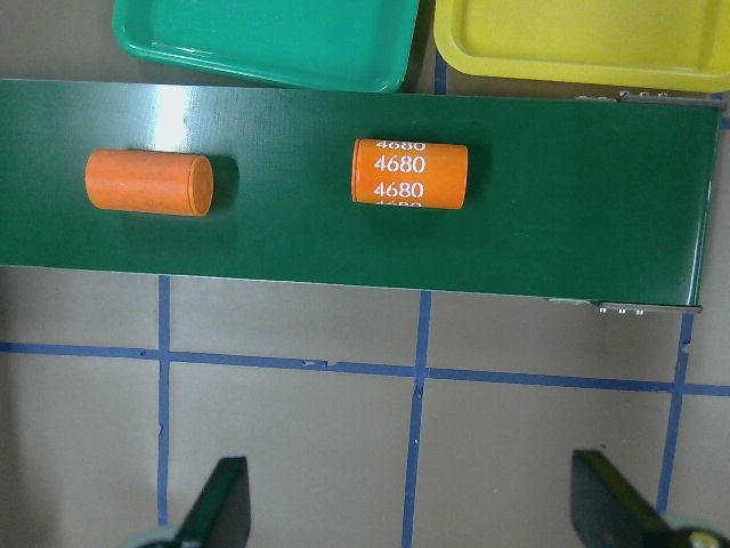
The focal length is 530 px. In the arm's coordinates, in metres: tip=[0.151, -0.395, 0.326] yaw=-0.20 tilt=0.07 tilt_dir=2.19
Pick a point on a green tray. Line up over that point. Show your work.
Green tray: at (589, 191)
Where the gripper would land: (400, 313)
Gap right in the image ≈ 0.143 m
Gap up in the image ≈ 0.101 m
Image right, in the arm's axes = (cos(yaw), sin(yaw)) = (cos(-0.20), sin(-0.20)) = (0.980, -0.199)
Image up, in the arm's axes = (-sin(yaw), cos(yaw)) = (0.199, 0.980)
Move = gap right × image right + gap up × image up = 0.143 × (0.980, -0.199) + 0.101 × (0.199, 0.980) = (0.160, 0.071) m
New position = tip + move = (0.151, -0.395) + (0.160, 0.071) = (0.311, -0.324) m
Distance to move = √(0.160² + 0.071²) = 0.175 m
Lined up before the move (within 0.02 m)? 0.175 ≥ 0.02, so no
